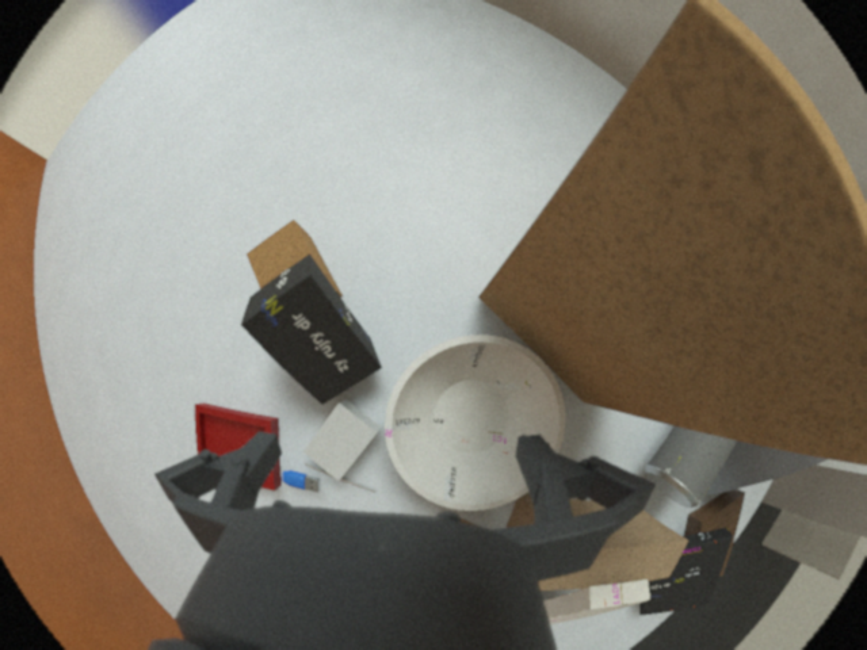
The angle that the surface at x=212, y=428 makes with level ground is 2°.
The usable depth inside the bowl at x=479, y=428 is 3.6 centimetres.
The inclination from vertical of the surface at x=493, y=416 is 90°.
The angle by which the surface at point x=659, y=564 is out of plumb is 90°.
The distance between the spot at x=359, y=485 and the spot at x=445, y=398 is 9.9 centimetres.
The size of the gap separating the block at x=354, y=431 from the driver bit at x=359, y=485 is 0.4 centimetres.
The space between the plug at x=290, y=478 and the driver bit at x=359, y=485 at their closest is 0.5 centimetres.
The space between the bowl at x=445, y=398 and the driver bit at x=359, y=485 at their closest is 5.3 centimetres.
